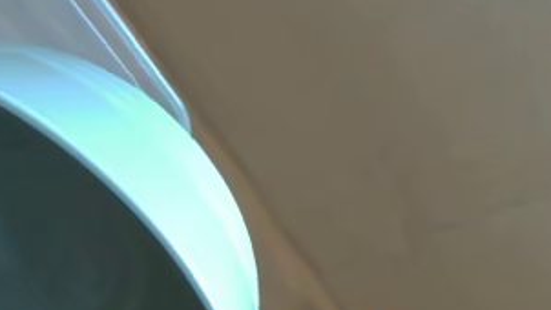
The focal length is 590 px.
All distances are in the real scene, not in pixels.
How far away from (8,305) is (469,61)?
0.58 meters

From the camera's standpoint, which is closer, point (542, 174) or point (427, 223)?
point (542, 174)

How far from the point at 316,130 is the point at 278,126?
0.147 feet

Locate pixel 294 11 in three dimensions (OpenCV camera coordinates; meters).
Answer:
(0.018, -0.141, 0.603)

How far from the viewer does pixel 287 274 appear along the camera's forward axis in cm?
76.7

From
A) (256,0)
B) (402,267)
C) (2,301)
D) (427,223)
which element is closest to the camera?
(2,301)

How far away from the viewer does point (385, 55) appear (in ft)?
2.08

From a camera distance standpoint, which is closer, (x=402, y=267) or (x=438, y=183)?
(x=438, y=183)

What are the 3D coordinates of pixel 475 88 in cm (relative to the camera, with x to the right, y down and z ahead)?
(21.7, -7.2, 66.1)

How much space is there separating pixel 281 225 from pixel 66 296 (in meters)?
0.66

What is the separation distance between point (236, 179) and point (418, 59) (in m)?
0.25

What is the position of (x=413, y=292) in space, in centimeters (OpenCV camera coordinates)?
(20.9, 21.0, 89.8)

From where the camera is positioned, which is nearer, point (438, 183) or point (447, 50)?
point (447, 50)

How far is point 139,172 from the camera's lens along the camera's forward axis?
85mm

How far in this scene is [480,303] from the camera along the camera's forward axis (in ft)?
3.00

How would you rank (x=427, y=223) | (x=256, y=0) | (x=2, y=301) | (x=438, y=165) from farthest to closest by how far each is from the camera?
(x=427, y=223) → (x=438, y=165) → (x=256, y=0) → (x=2, y=301)

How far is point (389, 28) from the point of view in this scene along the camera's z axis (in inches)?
24.23

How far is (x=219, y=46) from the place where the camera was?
627 mm

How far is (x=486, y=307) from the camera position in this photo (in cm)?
92.2

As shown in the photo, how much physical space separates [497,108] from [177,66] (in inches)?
14.09

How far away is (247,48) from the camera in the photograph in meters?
0.63

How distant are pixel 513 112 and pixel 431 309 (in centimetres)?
37.9

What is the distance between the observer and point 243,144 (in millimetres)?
711
